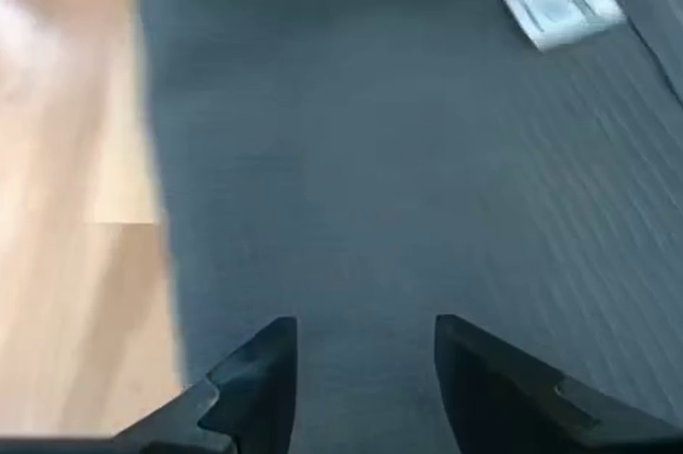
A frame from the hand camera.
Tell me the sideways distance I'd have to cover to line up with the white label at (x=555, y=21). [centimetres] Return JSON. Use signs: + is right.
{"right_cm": 7.5}

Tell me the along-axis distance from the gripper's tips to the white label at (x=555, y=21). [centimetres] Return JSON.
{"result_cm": 9.6}

